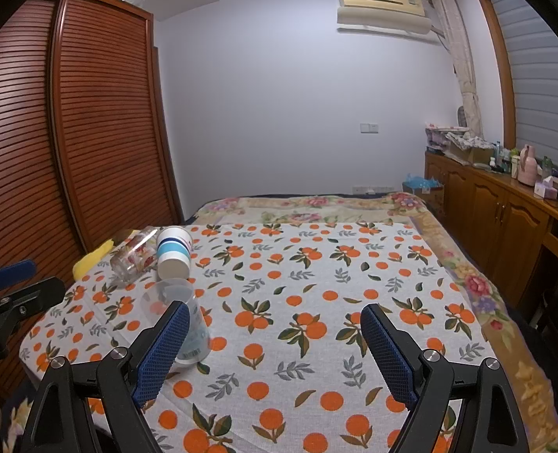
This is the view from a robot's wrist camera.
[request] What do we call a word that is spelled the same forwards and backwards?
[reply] A word that reads the same in both directions is called a palindrome.
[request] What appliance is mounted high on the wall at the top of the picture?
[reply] An air conditioner
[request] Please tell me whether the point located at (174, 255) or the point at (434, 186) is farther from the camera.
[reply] The point at (434, 186).
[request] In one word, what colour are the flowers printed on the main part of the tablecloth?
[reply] Orange
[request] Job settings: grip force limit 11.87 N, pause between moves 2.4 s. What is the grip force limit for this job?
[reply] 11.87 N
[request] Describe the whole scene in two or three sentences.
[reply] A table covered with a floral cloth fills most of the view, with a few cup-like items and other small things gathered on its left side. Dark gripper parts reach in from the bottom and left edges. Behind the table are a pale wall, brown shutter-like panels on the left and wooden cabinets with items on top on the right.
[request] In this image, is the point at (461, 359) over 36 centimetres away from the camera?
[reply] Nope.
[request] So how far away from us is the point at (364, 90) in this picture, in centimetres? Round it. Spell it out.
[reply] One hundred eighty-four centimetres.
